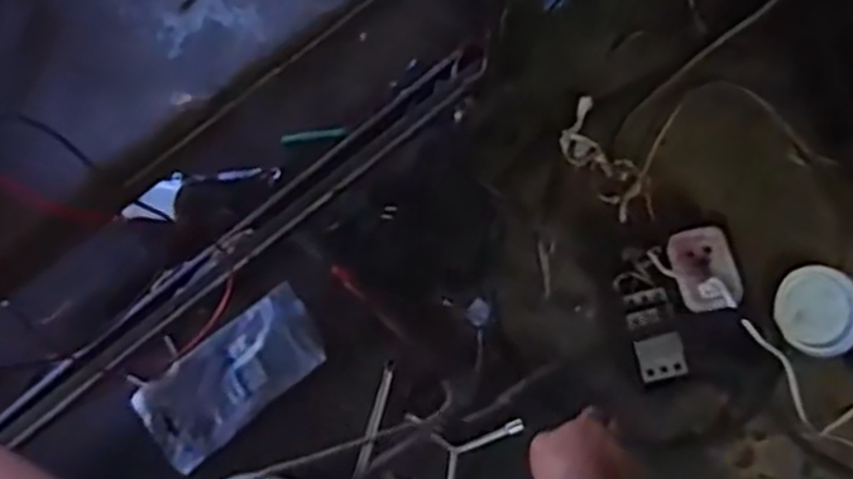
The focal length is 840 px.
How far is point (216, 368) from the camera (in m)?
0.870
